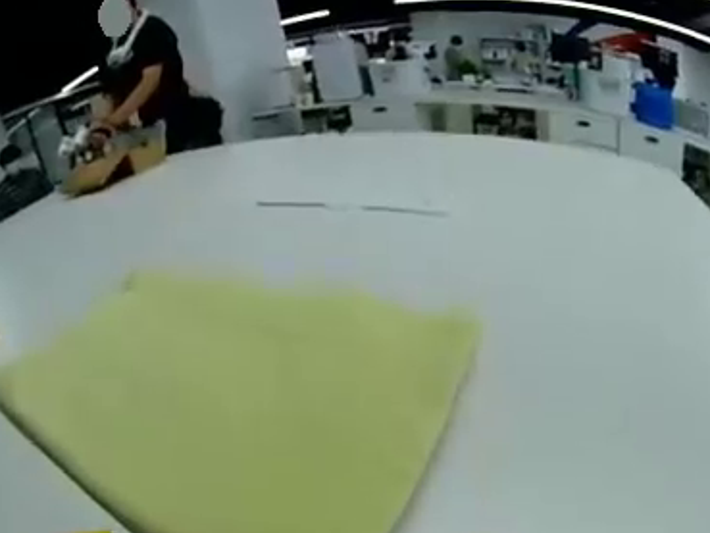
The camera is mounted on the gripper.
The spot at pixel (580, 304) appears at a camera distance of 0.30 metres.
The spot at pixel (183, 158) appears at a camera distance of 1.25 metres.
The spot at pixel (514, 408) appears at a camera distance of 0.21 metres.
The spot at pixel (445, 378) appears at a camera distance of 0.23 metres.
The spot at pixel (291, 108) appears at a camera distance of 2.58 metres.
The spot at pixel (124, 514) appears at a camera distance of 0.16 metres.
